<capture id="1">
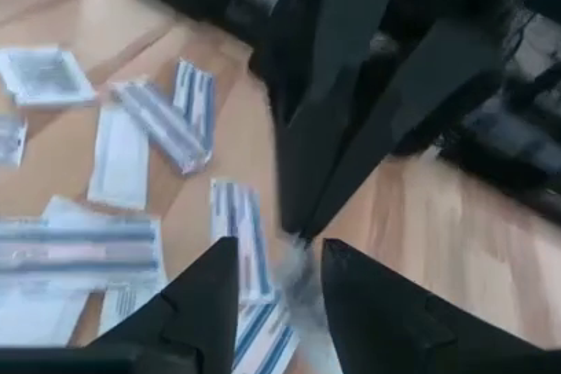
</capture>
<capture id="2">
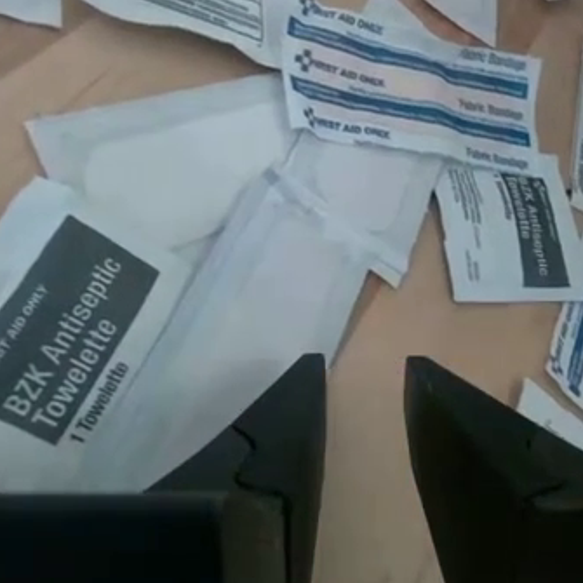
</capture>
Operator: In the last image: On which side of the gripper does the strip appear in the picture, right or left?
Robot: right
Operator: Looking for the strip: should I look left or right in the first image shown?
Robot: left
